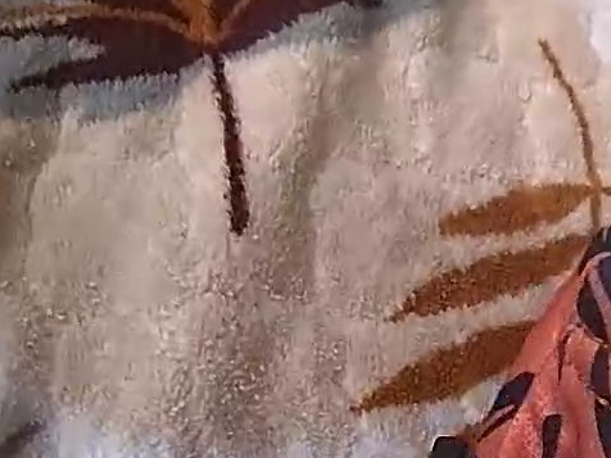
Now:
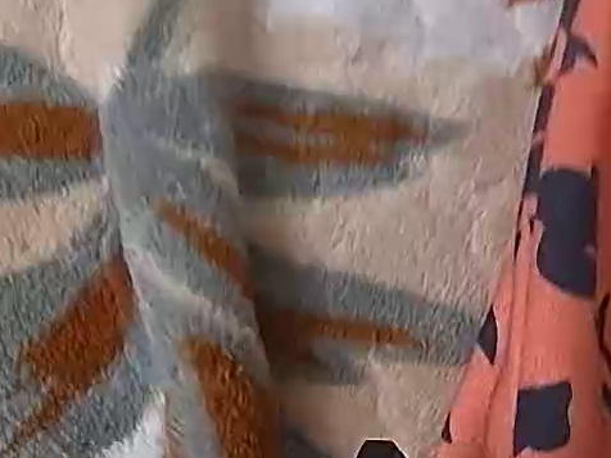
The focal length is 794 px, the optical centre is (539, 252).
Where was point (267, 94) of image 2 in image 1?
out of view
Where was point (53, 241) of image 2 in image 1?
out of view
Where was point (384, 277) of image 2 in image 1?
out of view
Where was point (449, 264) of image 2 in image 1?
out of view
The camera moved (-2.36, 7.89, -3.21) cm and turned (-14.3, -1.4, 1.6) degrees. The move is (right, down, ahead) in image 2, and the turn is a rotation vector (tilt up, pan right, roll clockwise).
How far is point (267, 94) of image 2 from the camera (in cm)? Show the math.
Same point in image 1: out of view, so can't triangulate
Depth: about 15.2 cm
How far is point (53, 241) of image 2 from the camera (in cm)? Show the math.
Same point in image 1: out of view, so can't triangulate
Depth: about 12.6 cm
